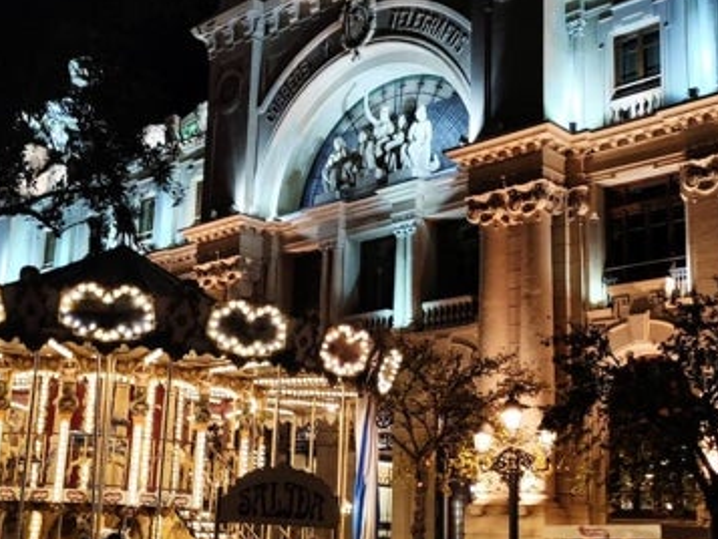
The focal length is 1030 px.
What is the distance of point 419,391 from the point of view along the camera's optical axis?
80.4ft

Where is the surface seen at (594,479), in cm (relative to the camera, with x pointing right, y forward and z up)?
(472, 2109, -424)

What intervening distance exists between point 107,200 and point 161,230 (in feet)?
71.3

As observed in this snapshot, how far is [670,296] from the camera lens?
72.3 feet

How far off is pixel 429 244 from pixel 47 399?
12.0 metres

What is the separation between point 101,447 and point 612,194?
13766 millimetres

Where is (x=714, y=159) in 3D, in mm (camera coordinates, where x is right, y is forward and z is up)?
(7279, 22028, 2237)

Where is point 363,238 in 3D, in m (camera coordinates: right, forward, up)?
(0.10, 29.02, 0.87)

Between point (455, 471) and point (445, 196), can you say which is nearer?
point (455, 471)

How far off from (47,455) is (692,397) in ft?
36.1

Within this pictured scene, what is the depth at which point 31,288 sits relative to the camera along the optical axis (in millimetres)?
14286

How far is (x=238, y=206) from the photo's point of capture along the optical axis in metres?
30.7

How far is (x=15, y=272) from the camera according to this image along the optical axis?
39960 mm

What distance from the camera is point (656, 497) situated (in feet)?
58.1

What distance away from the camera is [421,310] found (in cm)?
2682

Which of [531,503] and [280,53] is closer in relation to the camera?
[531,503]

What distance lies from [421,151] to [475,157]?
11.3ft

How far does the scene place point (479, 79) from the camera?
1013 inches

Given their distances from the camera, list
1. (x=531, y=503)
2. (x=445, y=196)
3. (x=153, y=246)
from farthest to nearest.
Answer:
(x=153, y=246)
(x=445, y=196)
(x=531, y=503)

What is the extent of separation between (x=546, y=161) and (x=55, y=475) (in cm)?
1267

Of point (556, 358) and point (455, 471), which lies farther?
point (455, 471)

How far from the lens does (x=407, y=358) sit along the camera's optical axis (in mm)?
22605

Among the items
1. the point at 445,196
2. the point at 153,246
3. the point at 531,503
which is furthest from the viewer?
the point at 153,246
